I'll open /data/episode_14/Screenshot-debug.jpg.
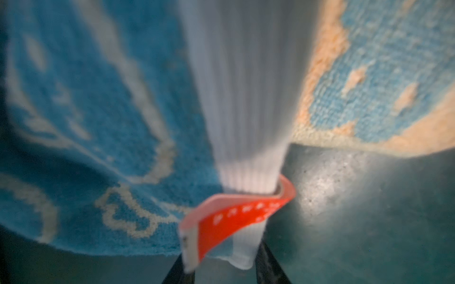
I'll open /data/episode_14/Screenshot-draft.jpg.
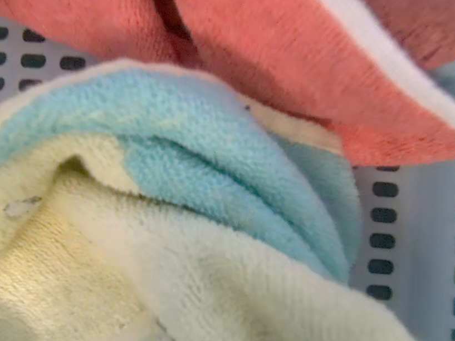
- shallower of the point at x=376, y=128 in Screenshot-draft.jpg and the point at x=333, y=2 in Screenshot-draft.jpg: the point at x=333, y=2 in Screenshot-draft.jpg
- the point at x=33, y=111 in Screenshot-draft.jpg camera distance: 2.9 inches
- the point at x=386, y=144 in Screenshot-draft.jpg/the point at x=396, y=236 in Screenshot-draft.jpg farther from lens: the point at x=396, y=236 in Screenshot-draft.jpg
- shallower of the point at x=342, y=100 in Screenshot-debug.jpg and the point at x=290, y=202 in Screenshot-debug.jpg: the point at x=342, y=100 in Screenshot-debug.jpg
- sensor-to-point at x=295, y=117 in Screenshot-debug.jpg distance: 2.6 inches
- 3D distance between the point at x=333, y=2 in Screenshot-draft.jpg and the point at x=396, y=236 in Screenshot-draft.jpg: 3.8 inches
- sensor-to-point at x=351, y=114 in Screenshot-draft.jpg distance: 3.9 inches
